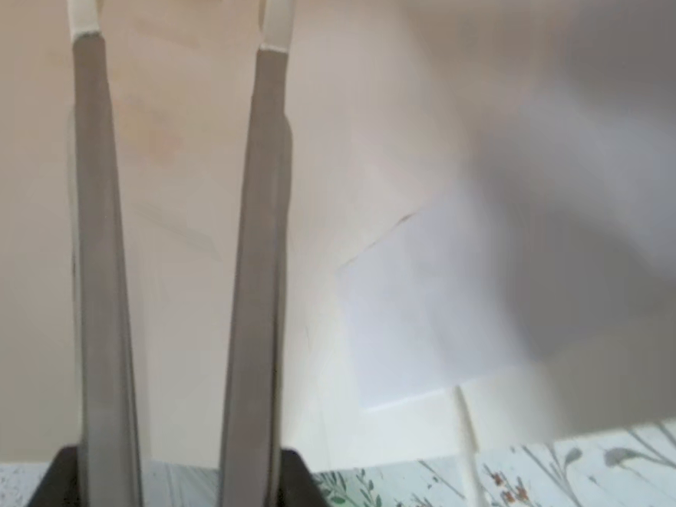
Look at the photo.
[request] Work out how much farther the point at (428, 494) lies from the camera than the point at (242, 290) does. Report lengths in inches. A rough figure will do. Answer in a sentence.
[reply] From the camera, the point at (428, 494) is more distant than the point at (242, 290) by 7 inches.
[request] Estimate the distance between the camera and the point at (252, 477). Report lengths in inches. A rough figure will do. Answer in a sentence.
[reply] Relative to the camera, the point at (252, 477) sits at a depth of 3 inches.
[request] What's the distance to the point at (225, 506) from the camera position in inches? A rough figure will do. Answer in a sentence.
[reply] In camera coordinates, the point at (225, 506) has a depth of 3 inches.
